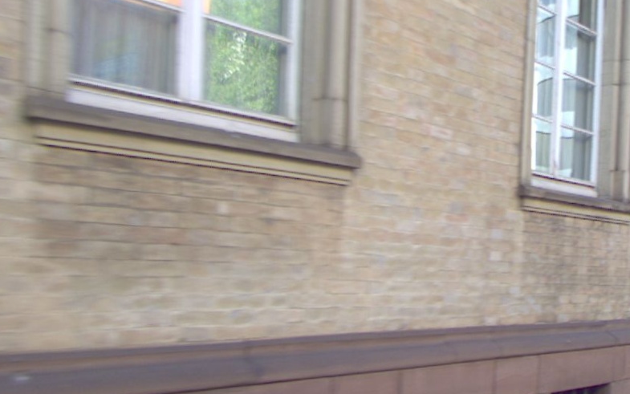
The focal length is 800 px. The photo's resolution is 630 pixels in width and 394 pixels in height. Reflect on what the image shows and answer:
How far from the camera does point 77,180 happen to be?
9.97 ft

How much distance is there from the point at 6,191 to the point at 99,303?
0.49 metres

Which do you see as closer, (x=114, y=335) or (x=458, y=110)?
(x=114, y=335)

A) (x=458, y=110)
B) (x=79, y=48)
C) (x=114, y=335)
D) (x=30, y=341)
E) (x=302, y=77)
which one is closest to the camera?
(x=30, y=341)

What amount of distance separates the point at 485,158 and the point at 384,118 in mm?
867

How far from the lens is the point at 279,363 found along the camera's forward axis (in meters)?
3.51

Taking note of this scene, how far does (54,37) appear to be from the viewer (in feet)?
9.87

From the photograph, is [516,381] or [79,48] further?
[516,381]

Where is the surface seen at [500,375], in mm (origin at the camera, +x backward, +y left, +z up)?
(-4545, -1093, -1007)

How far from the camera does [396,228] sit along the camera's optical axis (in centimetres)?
414

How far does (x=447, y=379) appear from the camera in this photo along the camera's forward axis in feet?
13.9

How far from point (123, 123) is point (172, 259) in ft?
1.76

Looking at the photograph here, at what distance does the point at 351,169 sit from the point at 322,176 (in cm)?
20

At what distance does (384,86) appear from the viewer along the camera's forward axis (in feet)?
13.5

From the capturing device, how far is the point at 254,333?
3.52 m

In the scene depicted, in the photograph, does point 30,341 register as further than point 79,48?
No

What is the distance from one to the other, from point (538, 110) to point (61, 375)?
371cm

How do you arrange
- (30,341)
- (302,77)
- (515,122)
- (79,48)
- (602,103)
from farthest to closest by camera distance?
(602,103) → (515,122) → (302,77) → (79,48) → (30,341)

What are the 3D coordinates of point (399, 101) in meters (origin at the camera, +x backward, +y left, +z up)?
(-4.16, -0.44, 0.47)

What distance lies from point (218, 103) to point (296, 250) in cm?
72

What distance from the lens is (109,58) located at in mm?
3547

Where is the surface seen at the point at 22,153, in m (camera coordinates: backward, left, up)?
(-2.92, 0.98, 0.13)

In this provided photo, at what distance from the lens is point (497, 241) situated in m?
4.73
